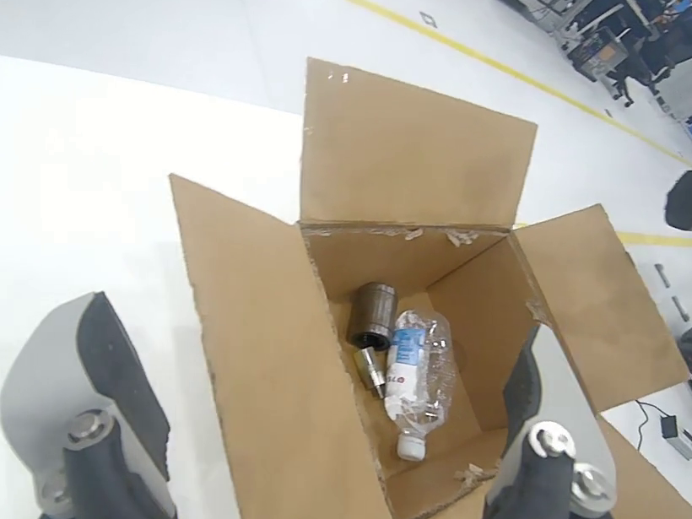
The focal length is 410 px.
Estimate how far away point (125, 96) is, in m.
0.47
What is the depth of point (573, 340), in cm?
45.3
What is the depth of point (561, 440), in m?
0.09
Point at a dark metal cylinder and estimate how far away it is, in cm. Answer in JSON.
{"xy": [374, 310], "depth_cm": 48.2}
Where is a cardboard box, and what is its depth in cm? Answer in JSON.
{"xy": [411, 177], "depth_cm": 36.5}
